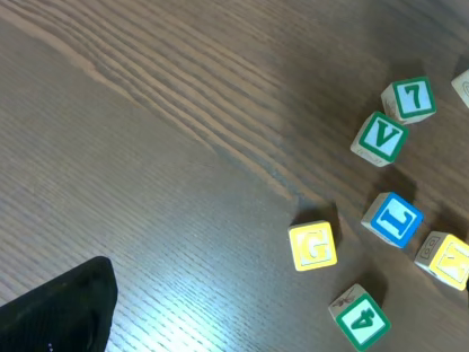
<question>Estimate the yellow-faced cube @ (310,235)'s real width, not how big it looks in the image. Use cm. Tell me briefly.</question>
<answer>The true width of the yellow-faced cube @ (310,235) is 3.1 cm.</answer>
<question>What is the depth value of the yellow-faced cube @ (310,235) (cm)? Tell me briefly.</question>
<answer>The camera sees the yellow-faced cube @ (310,235) at a depth of 26.3 cm.</answer>
